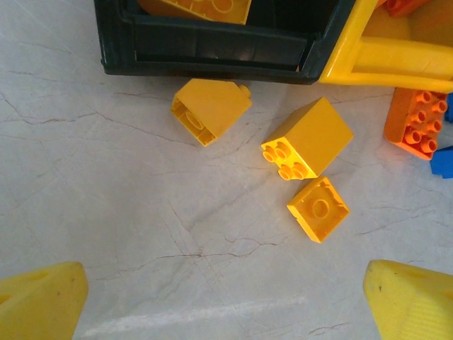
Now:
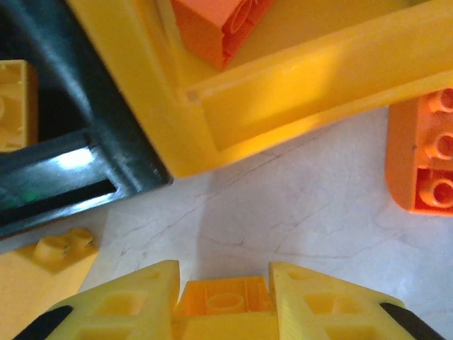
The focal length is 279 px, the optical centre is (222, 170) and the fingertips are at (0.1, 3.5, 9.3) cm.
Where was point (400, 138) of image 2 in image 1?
[398, 110]
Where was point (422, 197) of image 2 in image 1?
[406, 138]
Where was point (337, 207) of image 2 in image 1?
[359, 139]
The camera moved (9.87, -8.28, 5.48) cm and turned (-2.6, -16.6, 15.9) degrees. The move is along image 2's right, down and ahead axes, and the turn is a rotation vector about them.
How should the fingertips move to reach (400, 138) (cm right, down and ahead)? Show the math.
In image 1: (398, 110)
Lens distortion: small
Without the rotation = (398, 110) rotated by (2.6, 16.6, -15.9) degrees = (509, 6)
Disparity in y = 6 - 138 = -132 px
Pixels from centre = 6 - 170 = -164 px
Depth = (focal length * move down - pixels from centre * move ahead) / disparity = (279 * (-8.28) - (-164) * 5.48) / (-132) = (-2310.12 - (-898.72)) / (-132) = -1411.4 / (-132) = 10.7 cm
Right of the camera = (x - centre x) * depth / focal length = (400 - 222) * 10.7 / 279 = 6.8 cm
Down from the camera = (y - centre y) * depth / focal length = (138 - 170) * 10.7 / 279 = -1.2 cm
From the fingertips = (right, down, depth) - fingertips = (6.8, -1.2, 10.7) - (0.1, 3.5, 9.3) = (6.7, -4.7, 1.4) cm
Between the fingers? no
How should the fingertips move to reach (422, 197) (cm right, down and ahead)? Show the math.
In image 1: (406, 138)
Lens distortion: small
Without the rotation = (406, 138) rotated by (2.6, 16.6, -15.9) degrees = (532, 36)
Disparity in y = 36 - 197 = -161 px
Pixels from centre = 36 - 170 = -134 px
Depth = (focal length * move down - pixels from centre * move ahead) / disparity = (279 * (-8.28) - (-134) * 5.48) / (-161) = (-2310.12 - (-734.32)) / (-161) = -1575.8 / (-161) = 9.8 cm
Right of the camera: about 7.2 cm
Down from the camera: about 1.0 cm
From the fingertips = (right, down, depth) - fingertips = (7.2, 1.0, 9.8) - (0.1, 3.5, 9.3) = (7.1, -2.5, 0.5) cm
Between the fingers? no
